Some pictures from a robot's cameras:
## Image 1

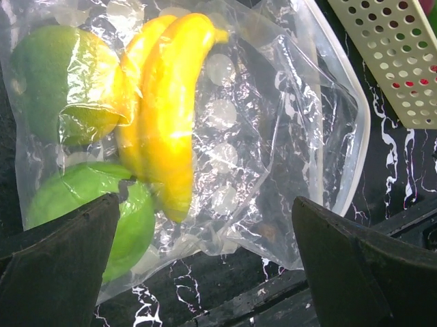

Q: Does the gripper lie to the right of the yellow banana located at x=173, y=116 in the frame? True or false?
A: True.
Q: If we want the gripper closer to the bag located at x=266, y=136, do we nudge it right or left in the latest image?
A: Right.
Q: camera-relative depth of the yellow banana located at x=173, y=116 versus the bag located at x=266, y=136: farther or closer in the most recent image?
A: Closer.
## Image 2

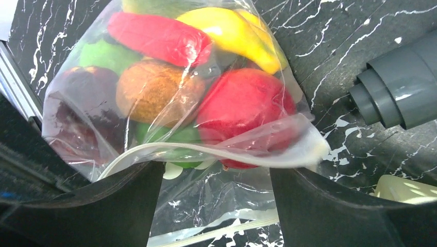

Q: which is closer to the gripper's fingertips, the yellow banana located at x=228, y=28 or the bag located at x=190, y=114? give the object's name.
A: The bag.
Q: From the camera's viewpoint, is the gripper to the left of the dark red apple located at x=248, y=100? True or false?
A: True.
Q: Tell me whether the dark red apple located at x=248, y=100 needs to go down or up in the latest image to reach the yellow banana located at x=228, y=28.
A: Up.
